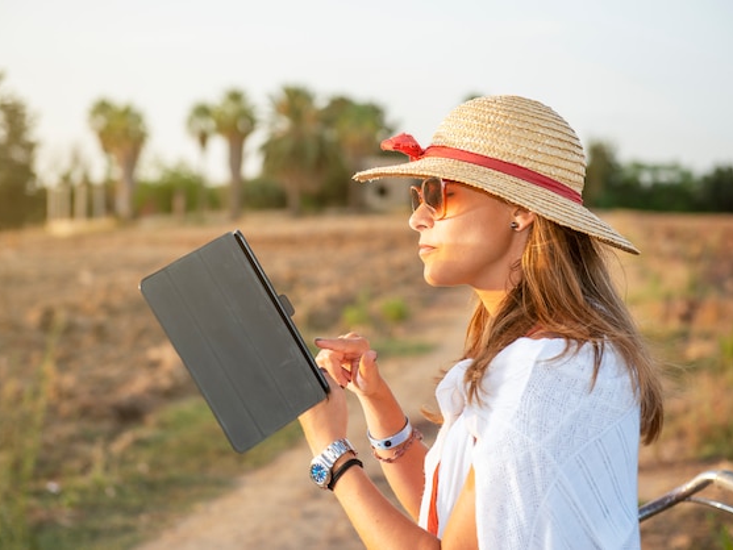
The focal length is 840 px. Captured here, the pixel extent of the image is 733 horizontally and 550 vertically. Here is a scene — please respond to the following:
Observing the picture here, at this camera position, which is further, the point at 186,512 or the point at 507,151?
the point at 186,512

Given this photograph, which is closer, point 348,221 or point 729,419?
point 729,419

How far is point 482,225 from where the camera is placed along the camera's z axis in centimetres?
168

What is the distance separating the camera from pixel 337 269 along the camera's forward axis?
2028 centimetres

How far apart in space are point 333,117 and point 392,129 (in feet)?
15.5

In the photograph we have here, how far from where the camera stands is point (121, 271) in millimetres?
18447

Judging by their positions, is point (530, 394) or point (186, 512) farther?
point (186, 512)

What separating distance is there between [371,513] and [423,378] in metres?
6.83

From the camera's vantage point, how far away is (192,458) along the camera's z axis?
612 centimetres

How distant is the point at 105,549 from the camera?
4.54 metres

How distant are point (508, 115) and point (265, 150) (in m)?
48.6

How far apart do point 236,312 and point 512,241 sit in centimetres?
57

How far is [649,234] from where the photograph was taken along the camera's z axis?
73.5 ft

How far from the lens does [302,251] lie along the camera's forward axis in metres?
25.2

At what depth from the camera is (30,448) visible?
4963 millimetres

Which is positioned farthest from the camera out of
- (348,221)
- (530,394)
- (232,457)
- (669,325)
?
(348,221)

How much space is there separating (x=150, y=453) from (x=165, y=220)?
39774mm

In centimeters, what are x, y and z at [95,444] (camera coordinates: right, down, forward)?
(-206, 128, 638)

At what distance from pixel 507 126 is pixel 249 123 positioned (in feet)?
164

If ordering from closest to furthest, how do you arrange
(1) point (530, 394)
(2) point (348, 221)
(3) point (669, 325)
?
(1) point (530, 394) → (3) point (669, 325) → (2) point (348, 221)

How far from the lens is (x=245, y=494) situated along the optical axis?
17.8 ft

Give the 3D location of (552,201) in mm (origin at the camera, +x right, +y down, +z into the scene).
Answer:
(355, -140, 1616)

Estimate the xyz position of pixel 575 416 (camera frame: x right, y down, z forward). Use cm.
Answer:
(34, 23, 138)
